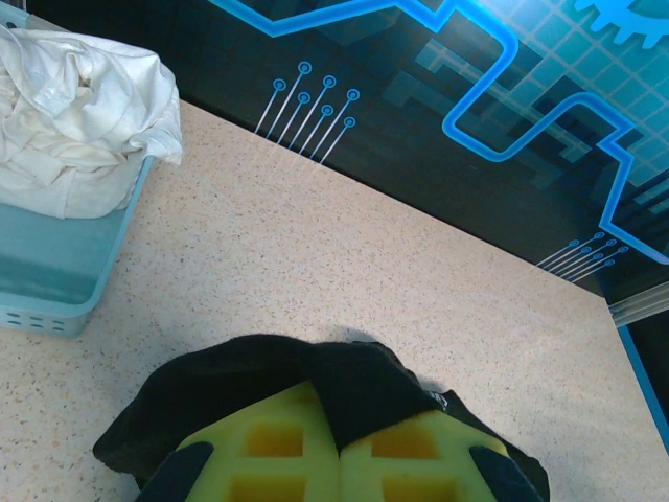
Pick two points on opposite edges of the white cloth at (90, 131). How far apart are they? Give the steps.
True size ≈ 17.9 cm
Edges: (90, 37), (90, 217)
Size in the image = 217 - 37 = 180 px
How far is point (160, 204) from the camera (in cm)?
45.6
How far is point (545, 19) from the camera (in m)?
0.463
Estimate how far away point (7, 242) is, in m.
0.356
